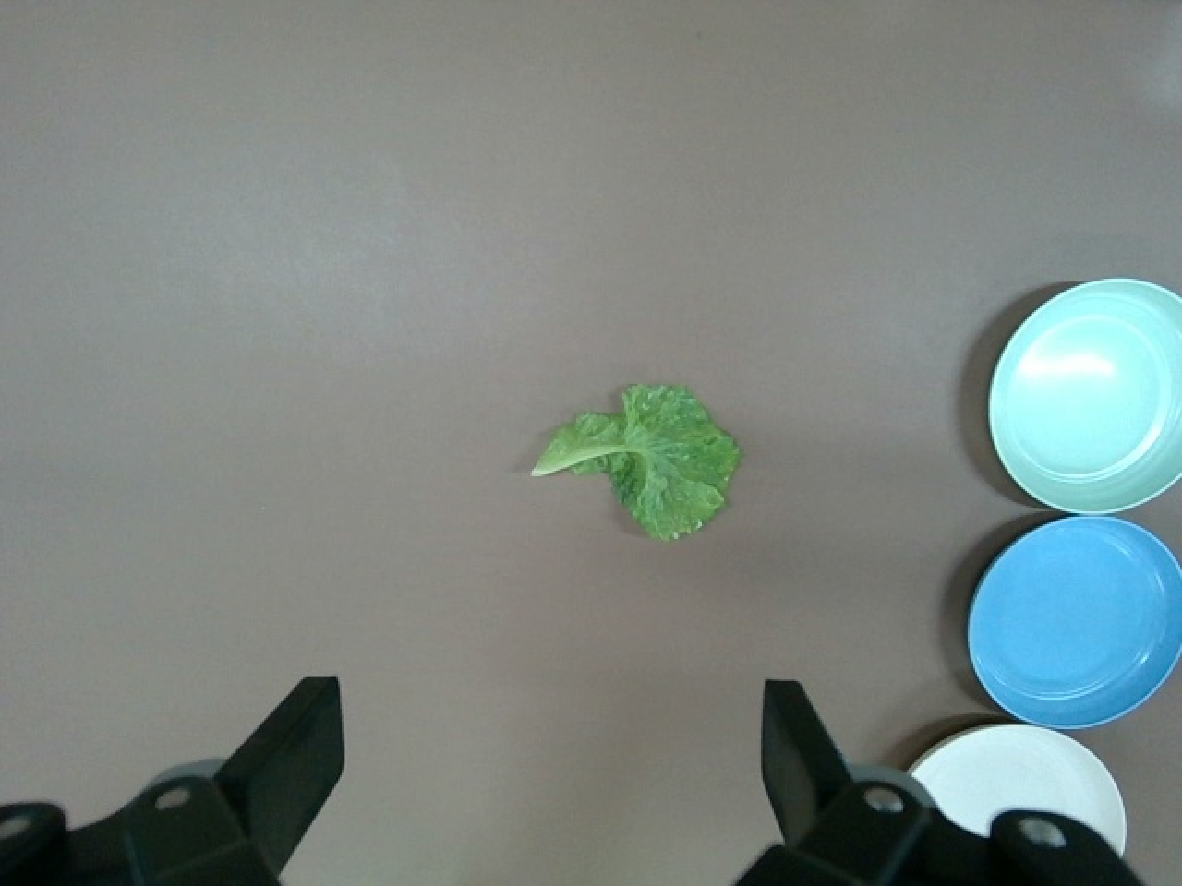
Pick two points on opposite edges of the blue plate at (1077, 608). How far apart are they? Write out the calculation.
Actual size ≈ 19.7 cm
Edges: (1074, 517), (1074, 728)
Size in pixels = 728 − 517 = 211 px
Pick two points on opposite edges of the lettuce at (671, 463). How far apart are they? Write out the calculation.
Actual size ≈ 13.8 cm
Edges: (579, 416), (724, 490)
Size in pixels = √((724 − 579)² + (490 − 416)²) = 163 px
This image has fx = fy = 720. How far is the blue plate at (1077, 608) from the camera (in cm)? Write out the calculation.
Distance = focal length × actual size ÷ size in pixels = 720 × 19.7 ÷ 211 = 67.2 cm
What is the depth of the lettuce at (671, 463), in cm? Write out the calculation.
Distance = focal length × actual size ÷ size in pixels = 720 × 13.8 ÷ 163 = 61.0 cm
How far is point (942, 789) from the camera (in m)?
0.655
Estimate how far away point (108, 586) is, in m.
0.620
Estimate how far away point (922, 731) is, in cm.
66.4
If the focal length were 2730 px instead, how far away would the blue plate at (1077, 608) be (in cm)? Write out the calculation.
Distance = focal length × actual size ÷ size in pixels = 2730 × 19.7 ÷ 211 = 254.9 cm
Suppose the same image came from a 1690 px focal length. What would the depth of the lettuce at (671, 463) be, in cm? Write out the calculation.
Distance = focal length × actual size ÷ size in pixels = 1690 × 13.8 ÷ 163 = 143.1 cm
